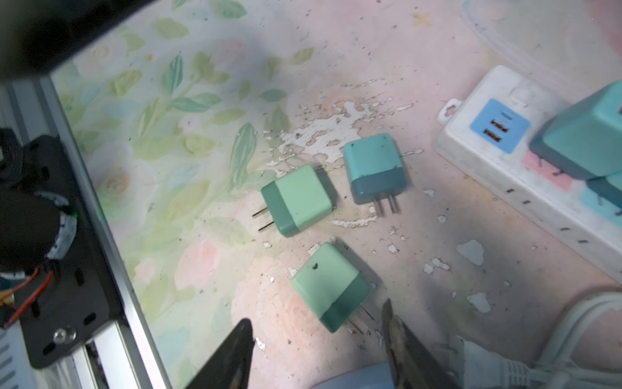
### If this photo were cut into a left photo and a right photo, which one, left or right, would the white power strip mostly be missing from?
left

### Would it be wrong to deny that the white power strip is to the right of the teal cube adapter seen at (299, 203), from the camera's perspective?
yes

